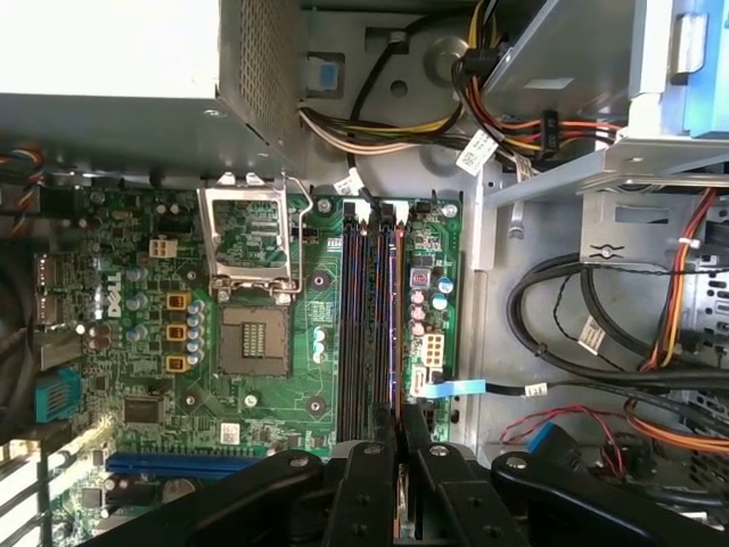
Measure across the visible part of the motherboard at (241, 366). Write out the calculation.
Real span ≈ 23.2 cm
Edge pixels: (63, 366), (455, 366)
Apparent span = 455 - 63 = 392 px
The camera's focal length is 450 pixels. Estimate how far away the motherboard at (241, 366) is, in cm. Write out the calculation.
Depth = focal length * real span / apparent span = 450 * 23.2 / 392 = 26.6 cm
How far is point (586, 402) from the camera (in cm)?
27.6
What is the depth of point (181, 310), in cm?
26.4
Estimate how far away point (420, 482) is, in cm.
10.9
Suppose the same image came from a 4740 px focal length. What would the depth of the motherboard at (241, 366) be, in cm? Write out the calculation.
Depth = focal length * real span / apparent span = 4740 * 23.2 / 392 = 280.5 cm
